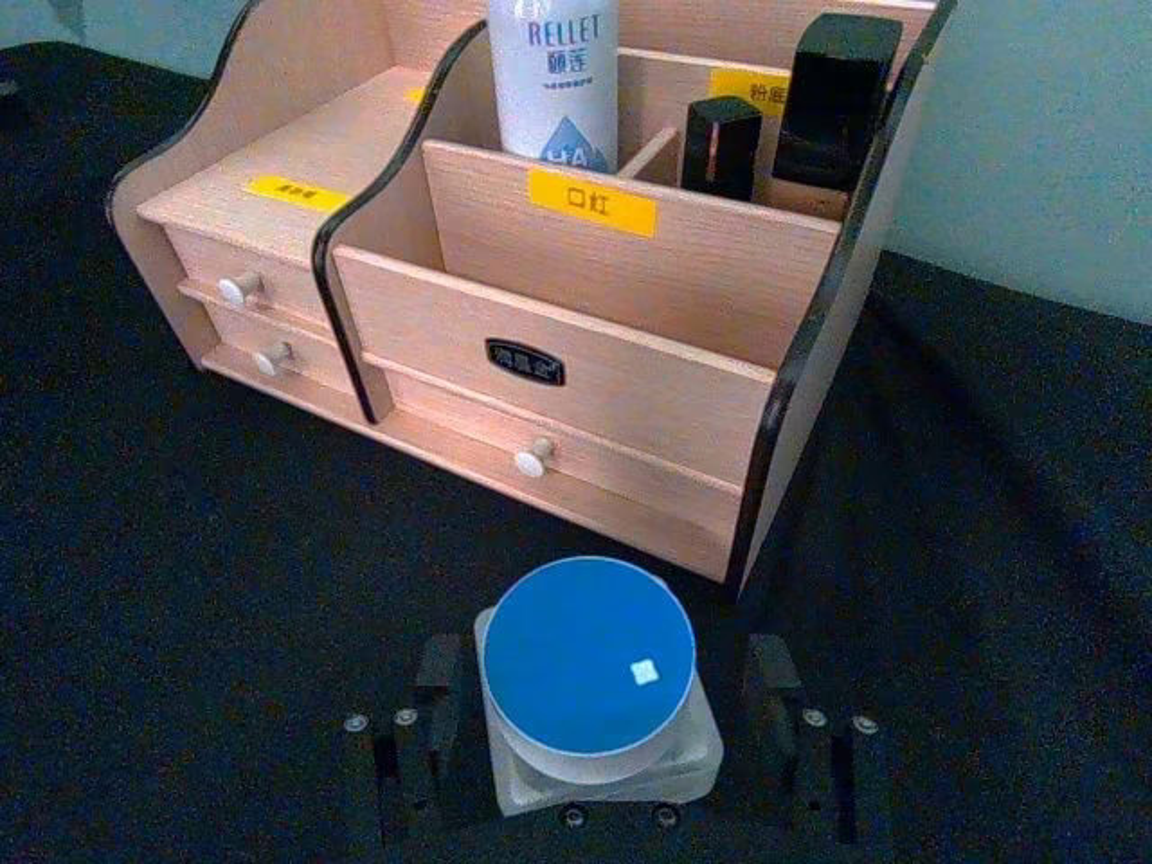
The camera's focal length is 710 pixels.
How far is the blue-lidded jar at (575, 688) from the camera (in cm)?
17.1
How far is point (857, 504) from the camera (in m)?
0.268
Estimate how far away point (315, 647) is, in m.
0.242
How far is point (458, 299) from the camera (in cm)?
23.0
